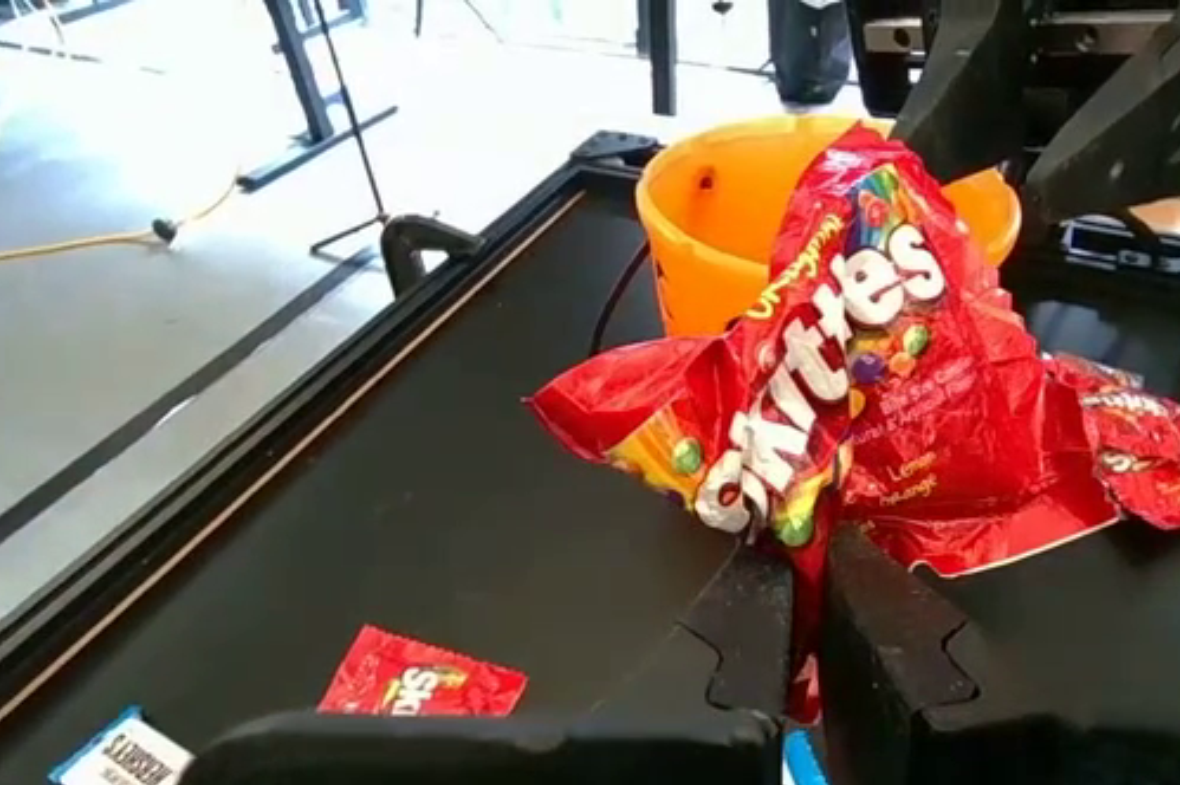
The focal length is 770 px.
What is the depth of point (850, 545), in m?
0.095
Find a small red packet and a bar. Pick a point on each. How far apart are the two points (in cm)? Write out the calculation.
Small red packet: at (422, 679), depth ≈ 31.4 cm
Bar: at (124, 762), depth ≈ 29.1 cm
Difference in the image plane ≈ 11.1 cm
Depth difference = 31.4 - 29.1 = 2.3 cm
Straight-line distance = √(difference in the image plane² + depth difference²) = √(11.1² + 2.3²) = 11.3 cm
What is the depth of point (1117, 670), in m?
0.328
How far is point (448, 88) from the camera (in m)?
3.191
